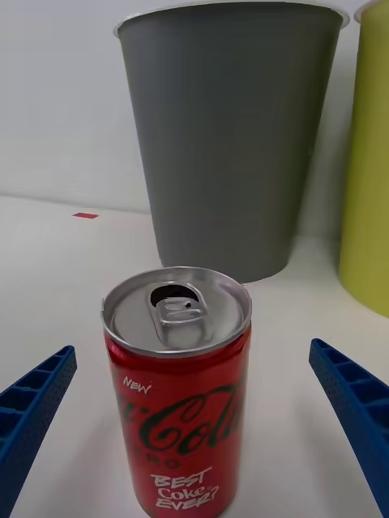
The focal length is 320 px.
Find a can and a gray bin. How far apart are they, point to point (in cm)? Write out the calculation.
Can: at (178, 389), depth: about 9.5 cm
Gray bin: at (228, 137), depth: about 25.1 cm
Difference across the image: about 14.1 cm
Depth difference = 25.1 - 9.5 = 15.6 cm
Straight-line distance = sqrt(difference across the image^2 + depth difference^2) = sqrt(14.1^2 + 15.6^2) = 21.0 cm
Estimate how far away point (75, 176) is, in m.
0.567
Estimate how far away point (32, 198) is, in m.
0.639
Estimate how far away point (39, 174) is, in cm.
60.1
